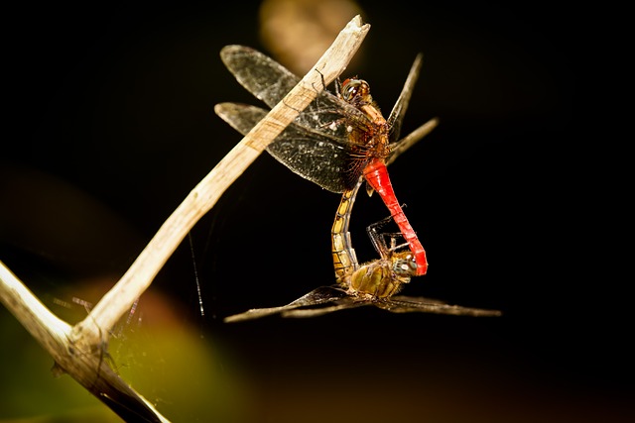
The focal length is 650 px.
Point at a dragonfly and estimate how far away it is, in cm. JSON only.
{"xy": [363, 278], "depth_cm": 14.3}
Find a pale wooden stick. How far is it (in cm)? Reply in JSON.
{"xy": [217, 188], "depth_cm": 13.6}
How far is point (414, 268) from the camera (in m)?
0.144
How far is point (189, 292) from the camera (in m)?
0.193
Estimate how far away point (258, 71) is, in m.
0.148
